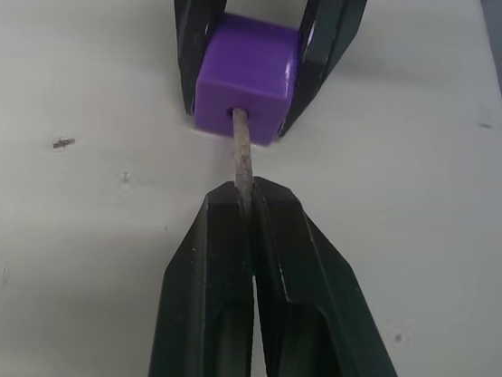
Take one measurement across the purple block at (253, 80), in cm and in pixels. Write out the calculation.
Real size ≈ 2.8 cm
Edges: (200, 68), (292, 90)
Size in pixels = √((292 - 200)² + (90 - 68)²) = 95 px
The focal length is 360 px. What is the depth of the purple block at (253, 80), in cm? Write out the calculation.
Depth = focal length · real size / size in pixels = 360 · 2.8 / 95 = 10.6 cm
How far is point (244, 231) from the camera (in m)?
0.070
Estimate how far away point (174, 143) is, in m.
0.123
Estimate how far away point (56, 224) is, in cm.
10.9
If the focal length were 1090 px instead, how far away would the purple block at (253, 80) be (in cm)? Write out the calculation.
Depth = focal length · real size / size in pixels = 1090 · 2.8 / 95 = 32.1 cm
